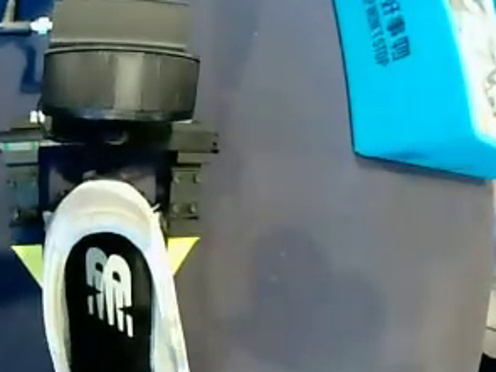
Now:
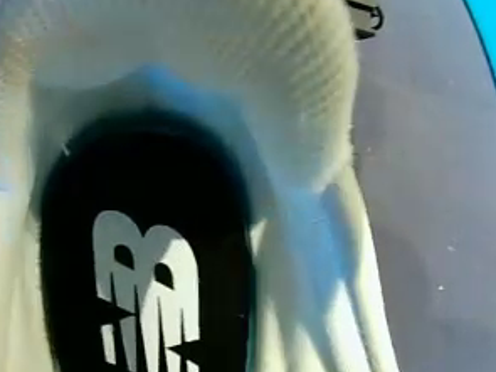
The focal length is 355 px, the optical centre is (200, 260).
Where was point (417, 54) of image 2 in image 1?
[279, 126]
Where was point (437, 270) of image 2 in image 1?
[272, 266]
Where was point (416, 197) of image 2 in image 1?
[258, 224]
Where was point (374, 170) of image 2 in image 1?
[229, 210]
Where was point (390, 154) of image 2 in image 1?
[242, 199]
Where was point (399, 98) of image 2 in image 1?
[255, 161]
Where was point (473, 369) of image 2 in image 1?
[307, 330]
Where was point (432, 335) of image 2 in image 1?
[269, 305]
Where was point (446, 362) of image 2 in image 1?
[282, 323]
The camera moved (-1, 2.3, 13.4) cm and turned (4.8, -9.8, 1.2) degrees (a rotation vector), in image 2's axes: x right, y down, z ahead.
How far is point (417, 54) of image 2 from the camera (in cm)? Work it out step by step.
Match in image 1: (279, 126)
Lens distortion: too large to triangulate
Depth ≈ 15.2 cm
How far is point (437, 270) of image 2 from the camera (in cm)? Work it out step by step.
Match in image 1: (272, 266)
Lens distortion: too large to triangulate
Depth ≈ 15.4 cm
